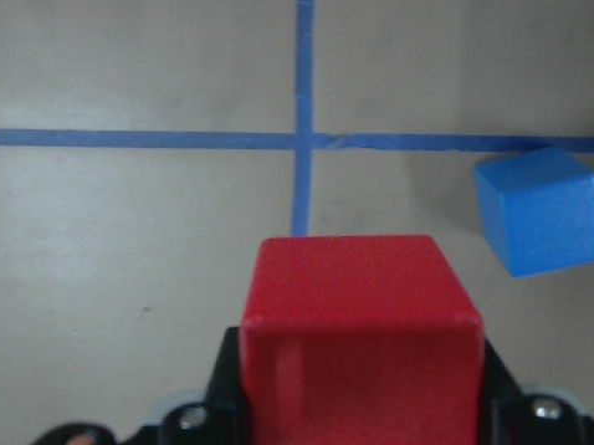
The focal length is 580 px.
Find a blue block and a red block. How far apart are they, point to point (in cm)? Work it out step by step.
Blue block: at (538, 198), depth ≈ 28.4 cm
Red block: at (362, 341), depth ≈ 11.7 cm
Difference across the image ≈ 10.3 cm
Depth difference = 28.4 - 11.7 = 16.7 cm
Distance = √(difference across the image² + depth difference²) = √(10.3² + 16.7²) = 19.6 cm
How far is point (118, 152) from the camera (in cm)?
32.7
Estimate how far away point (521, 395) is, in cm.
11.2
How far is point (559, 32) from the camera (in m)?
0.312
